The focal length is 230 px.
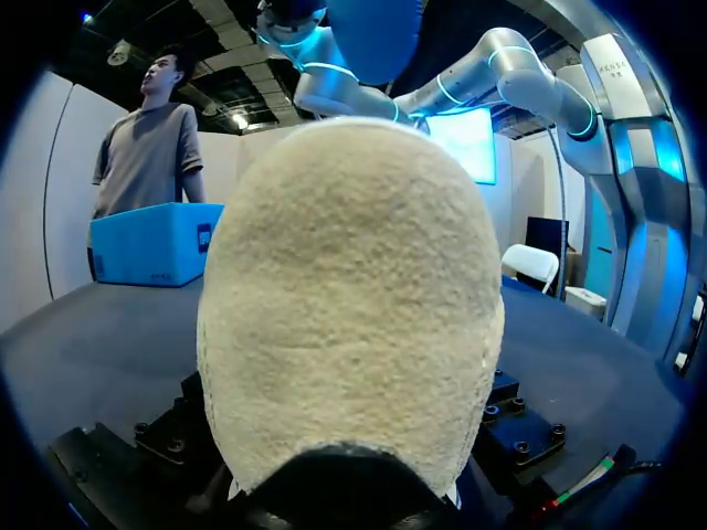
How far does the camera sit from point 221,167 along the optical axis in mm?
2118

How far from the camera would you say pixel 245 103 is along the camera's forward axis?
3.541 metres

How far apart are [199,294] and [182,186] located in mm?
720

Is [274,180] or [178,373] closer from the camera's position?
[274,180]

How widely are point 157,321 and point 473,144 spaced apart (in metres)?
1.995

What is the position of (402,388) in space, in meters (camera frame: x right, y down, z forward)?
(0.009, 0.022, 0.039)

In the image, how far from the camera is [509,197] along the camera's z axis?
2.012 metres

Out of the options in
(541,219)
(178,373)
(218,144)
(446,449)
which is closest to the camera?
(446,449)

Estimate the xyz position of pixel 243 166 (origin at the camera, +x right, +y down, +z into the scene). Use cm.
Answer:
(-126.5, -121.8, 233.3)

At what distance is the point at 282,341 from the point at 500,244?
2625mm

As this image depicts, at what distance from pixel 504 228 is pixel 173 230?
2.641 meters

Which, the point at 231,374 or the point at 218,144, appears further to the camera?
the point at 218,144

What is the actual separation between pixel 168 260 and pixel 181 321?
0.161m

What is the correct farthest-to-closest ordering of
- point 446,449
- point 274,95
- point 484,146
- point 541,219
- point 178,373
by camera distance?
point 274,95
point 541,219
point 484,146
point 178,373
point 446,449

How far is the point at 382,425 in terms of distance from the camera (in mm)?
37

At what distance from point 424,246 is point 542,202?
10.692 feet

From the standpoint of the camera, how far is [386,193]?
0.137ft

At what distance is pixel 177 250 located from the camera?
30.4cm

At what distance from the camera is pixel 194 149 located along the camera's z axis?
2.197 ft

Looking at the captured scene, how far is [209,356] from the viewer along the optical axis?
0.043 meters

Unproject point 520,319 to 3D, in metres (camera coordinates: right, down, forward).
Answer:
(0.213, 0.062, 0.234)

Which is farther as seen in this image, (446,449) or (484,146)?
(484,146)

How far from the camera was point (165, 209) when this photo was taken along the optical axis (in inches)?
10.81
